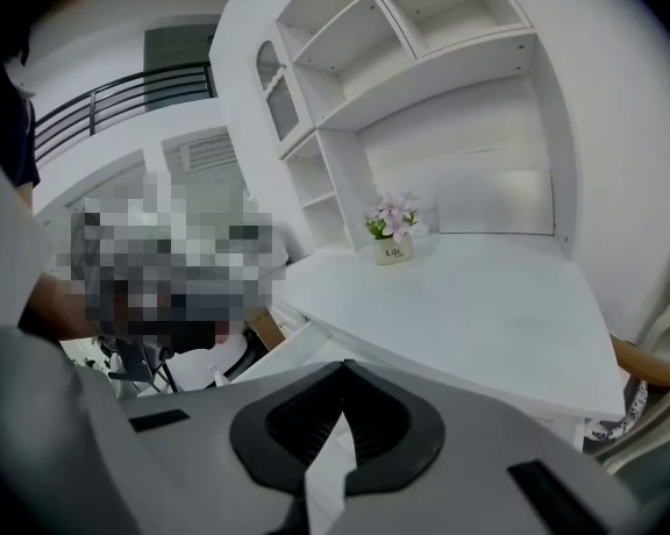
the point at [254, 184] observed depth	1.648 m
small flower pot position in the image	[390, 251]
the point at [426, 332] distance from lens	0.238 m
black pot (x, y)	Black pot not visible
